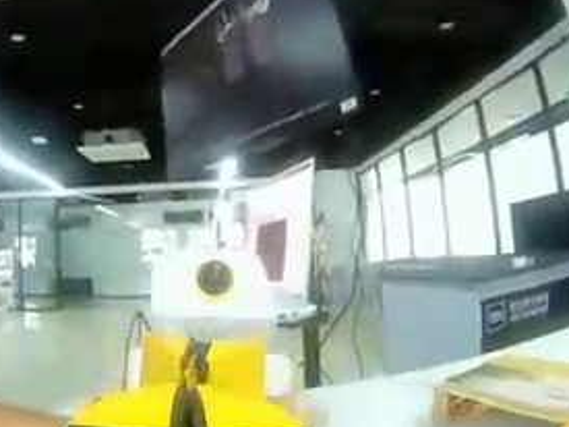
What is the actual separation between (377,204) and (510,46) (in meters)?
3.00

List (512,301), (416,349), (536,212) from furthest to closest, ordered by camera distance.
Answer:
(536,212), (416,349), (512,301)

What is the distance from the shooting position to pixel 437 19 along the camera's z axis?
3.09 m

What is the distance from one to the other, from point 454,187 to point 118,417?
17.519ft

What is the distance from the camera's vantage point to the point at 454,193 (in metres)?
5.00

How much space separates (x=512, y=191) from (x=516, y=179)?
0.442 feet

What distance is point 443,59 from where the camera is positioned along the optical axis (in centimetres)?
375.1

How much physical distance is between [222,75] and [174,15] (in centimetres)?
226.5

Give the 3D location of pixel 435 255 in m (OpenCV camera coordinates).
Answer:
(1.954, 0.555, 5.383)

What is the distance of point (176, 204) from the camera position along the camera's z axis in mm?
5355

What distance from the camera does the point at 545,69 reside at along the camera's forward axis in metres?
3.29

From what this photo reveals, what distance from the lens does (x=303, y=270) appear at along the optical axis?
712mm

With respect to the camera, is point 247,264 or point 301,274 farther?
point 301,274

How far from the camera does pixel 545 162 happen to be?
11.387 ft

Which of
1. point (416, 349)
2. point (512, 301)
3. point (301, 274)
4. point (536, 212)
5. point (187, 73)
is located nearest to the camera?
point (301, 274)

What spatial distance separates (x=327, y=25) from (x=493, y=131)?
13.727 feet

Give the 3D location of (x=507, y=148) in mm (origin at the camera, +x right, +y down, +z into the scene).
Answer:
(2294, -595, 3991)

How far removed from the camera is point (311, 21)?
2.163 ft

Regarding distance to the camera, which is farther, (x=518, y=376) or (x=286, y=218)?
(x=286, y=218)

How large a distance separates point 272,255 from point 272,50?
382mm

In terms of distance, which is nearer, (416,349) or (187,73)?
(187,73)

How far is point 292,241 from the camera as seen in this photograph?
759 mm

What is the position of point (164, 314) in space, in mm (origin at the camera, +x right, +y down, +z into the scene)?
(-70, 61, 252)
